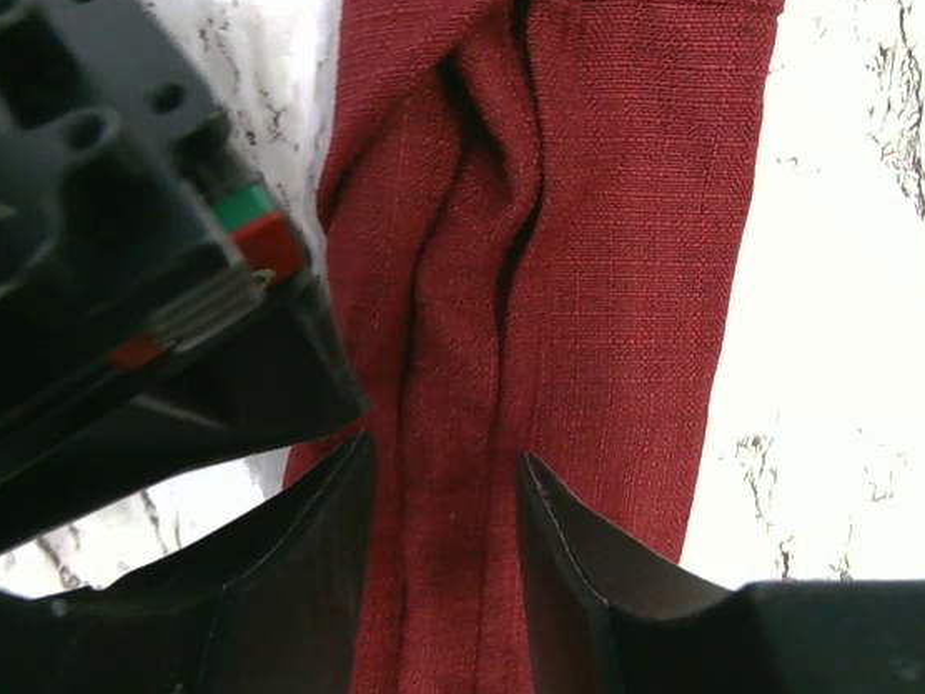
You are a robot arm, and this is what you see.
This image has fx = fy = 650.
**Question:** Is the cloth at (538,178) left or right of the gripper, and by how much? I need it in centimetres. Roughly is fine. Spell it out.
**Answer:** Right by two centimetres.

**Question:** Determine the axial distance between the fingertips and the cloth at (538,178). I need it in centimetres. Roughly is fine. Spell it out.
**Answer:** Three centimetres.

